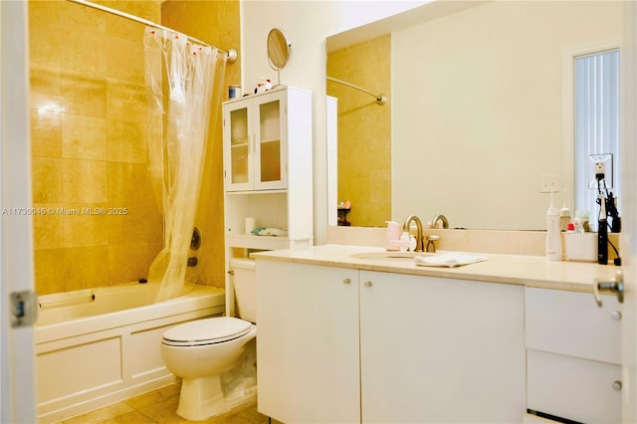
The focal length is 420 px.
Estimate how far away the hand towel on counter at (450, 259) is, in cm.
159.3
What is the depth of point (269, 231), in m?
2.52
